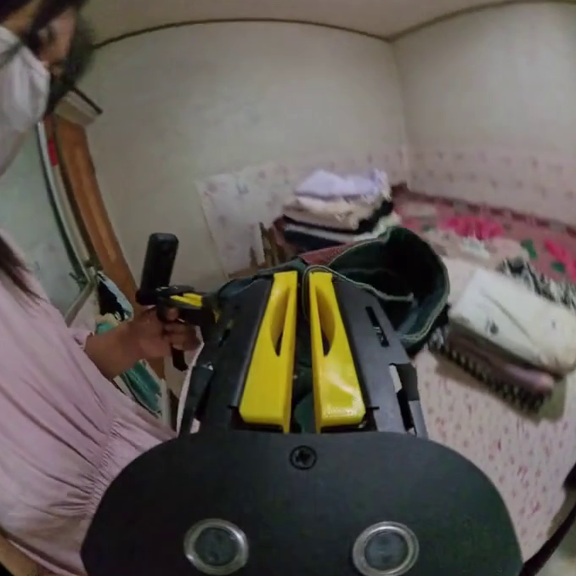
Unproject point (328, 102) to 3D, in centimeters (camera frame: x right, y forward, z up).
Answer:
(39.5, 196.3, 189.4)

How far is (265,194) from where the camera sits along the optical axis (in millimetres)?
2181

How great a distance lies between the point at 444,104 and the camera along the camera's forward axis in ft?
5.892

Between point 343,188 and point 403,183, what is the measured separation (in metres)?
2.559

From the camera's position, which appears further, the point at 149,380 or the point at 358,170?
the point at 358,170

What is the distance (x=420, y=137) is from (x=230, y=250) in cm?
264.7

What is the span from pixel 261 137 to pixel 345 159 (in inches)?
37.40

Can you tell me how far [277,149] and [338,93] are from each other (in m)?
0.969

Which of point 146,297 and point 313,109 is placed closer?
point 146,297

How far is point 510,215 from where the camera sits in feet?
5.131

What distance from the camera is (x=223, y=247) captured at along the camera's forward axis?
2.264 meters

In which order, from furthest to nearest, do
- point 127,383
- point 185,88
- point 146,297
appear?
1. point 185,88
2. point 127,383
3. point 146,297

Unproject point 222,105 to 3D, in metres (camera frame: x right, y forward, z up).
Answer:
(-0.602, 1.673, 1.580)

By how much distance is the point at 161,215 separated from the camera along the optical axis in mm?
1895

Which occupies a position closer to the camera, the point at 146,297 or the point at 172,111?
the point at 146,297

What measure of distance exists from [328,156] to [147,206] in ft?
5.985

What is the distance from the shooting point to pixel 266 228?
7.261ft

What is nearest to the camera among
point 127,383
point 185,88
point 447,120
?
point 127,383

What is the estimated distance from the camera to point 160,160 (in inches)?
66.97

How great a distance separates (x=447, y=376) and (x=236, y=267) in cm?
213.8

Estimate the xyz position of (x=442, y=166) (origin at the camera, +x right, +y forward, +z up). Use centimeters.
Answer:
(180.6, 220.4, 140.5)

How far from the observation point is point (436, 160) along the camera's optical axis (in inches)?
88.24

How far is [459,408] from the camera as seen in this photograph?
0.466m
